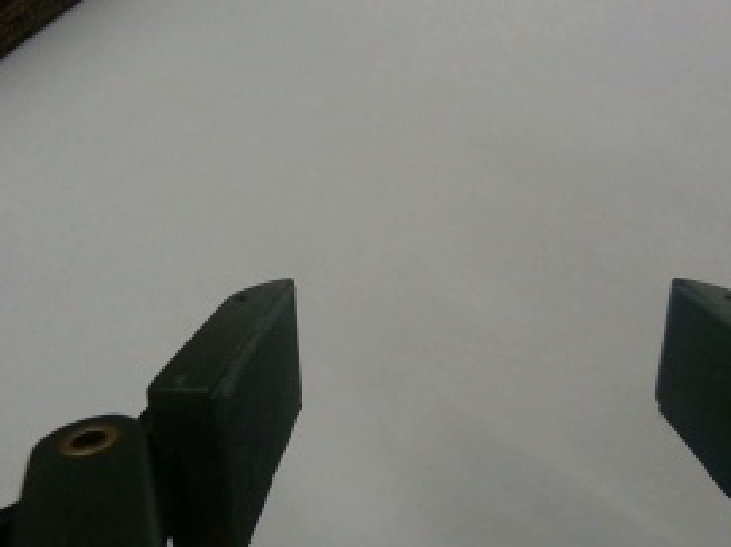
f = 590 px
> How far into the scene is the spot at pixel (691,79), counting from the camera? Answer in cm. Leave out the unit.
21.3
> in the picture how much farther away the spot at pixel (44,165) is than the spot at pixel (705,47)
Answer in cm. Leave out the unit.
6.6
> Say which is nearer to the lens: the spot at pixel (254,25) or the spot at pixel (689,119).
spot at pixel (689,119)
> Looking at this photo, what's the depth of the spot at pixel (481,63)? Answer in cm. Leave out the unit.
24.7
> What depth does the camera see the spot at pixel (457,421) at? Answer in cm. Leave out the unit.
17.1
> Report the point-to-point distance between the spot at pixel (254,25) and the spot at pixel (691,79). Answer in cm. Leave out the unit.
20.6
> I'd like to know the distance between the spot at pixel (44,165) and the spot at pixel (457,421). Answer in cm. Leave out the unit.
22.8
